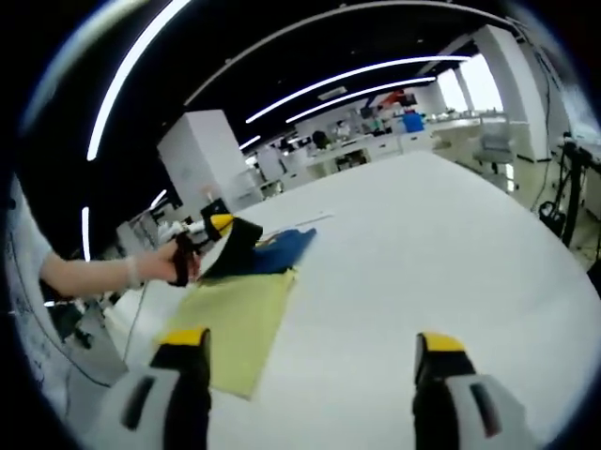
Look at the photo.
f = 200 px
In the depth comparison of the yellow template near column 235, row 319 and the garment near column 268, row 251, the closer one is the yellow template.
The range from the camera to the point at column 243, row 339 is 25.3 centimetres.
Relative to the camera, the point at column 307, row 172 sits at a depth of 239.9 centimetres.
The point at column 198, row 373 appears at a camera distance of 6.3 centimetres.
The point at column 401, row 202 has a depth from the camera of 42.8 centimetres.
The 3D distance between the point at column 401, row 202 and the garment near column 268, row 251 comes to 34.7 centimetres.
